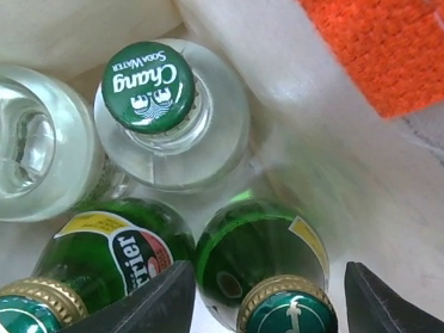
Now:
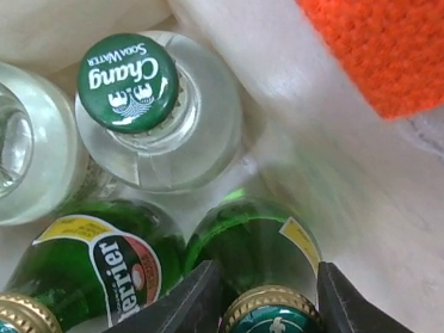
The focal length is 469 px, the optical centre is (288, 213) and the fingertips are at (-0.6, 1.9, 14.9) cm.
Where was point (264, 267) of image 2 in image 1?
[274, 260]
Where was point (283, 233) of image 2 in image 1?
[292, 230]
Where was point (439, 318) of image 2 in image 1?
[436, 307]
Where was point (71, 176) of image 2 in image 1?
[87, 175]
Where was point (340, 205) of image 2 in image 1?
[343, 204]
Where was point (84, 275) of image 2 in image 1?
[104, 265]
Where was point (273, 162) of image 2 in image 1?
[279, 165]
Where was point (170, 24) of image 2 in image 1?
[180, 33]
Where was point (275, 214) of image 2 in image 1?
[282, 213]
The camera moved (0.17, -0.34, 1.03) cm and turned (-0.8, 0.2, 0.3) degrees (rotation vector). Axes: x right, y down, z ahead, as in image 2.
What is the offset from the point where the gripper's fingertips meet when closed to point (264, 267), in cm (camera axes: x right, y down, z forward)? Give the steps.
Same point in image 1: (274, 260)
Lens distortion: small, but there's too little parallax to triangulate reliably
Estimated depth ≈ 16.4 cm
Right of the camera = (x - centre x) * depth / focal length = (264 - 288) * 16.4 / 469 = -0.8 cm
Down from the camera = (y - centre y) * depth / focal length = (267 - 213) * 16.4 / 469 = 1.9 cm
From the fingertips = (right, down, depth) - fingertips = (-0.8, 1.9, 16.4) - (-0.6, 1.9, 14.9) = (-0.2, 0.0, 1.5) cm
Between the fingers? maybe
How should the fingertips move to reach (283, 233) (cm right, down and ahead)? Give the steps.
Same point in image 1: (292, 230)
Lens distortion: small, but there's too little parallax to triangulate reliably
Estimated depth ≈ 17.6 cm
Right of the camera = (x - centre x) * depth / focal length = (283 - 288) * 17.6 / 469 = -0.2 cm
Down from the camera = (y - centre y) * depth / focal length = (233 - 213) * 17.6 / 469 = 0.8 cm
From the fingertips = (right, down, depth) - fingertips = (-0.2, 0.8, 17.6) - (-0.6, 1.9, 14.9) = (0.4, -1.1, 2.7) cm
Between the fingers? no
